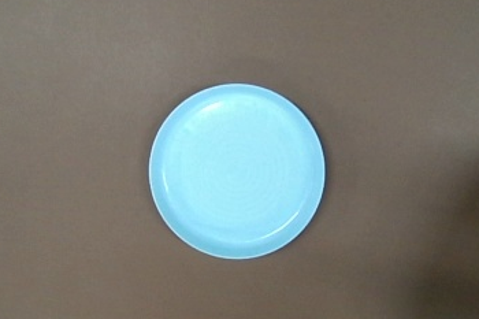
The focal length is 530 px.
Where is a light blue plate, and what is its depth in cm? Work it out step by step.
Position in the image: (237, 158)
Opposite edges: (149, 171), (323, 171)
Apparent size = 323 - 149 = 174 px
Real size ~ 18.4 cm
Distance = focal length * real size / apparent size = 530 * 18.4 / 174 = 56.0 cm
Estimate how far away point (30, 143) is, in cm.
59.7
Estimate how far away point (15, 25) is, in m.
0.58
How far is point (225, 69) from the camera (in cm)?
56.1
